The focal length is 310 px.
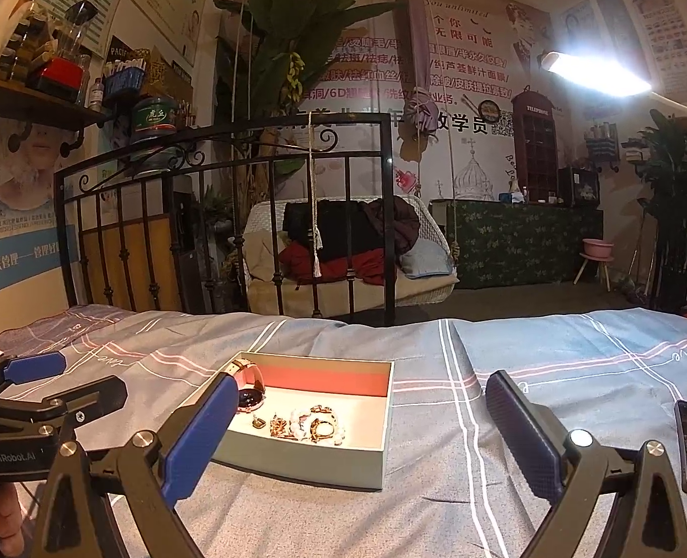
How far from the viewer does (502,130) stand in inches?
99.30

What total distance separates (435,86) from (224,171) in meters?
2.05

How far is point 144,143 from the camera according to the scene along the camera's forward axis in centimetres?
78.4

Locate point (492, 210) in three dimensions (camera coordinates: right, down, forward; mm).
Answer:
(1218, -572, 2281)

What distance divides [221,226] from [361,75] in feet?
5.88

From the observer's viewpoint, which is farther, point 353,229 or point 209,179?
point 209,179

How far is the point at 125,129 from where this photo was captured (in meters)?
1.21

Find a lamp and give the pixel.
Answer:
(597, 72)

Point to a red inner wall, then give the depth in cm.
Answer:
(328, 378), 36.0 cm

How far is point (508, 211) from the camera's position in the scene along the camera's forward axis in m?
2.28

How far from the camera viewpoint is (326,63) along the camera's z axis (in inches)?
84.51

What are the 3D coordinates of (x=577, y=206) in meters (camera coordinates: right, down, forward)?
(2.324, -0.749, 2.381)

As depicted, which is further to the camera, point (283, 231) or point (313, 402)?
point (283, 231)

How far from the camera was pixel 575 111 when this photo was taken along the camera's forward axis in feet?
7.75

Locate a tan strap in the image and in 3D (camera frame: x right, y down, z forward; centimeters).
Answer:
[250,383], at (-12.1, 13.4, 36.9)

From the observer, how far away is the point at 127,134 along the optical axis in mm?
1234

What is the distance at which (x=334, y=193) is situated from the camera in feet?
8.38

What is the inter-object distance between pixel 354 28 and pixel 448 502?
3273 millimetres

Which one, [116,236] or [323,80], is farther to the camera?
[323,80]

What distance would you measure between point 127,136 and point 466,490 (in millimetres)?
1905

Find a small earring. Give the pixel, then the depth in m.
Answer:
(258, 422), 0.306 m
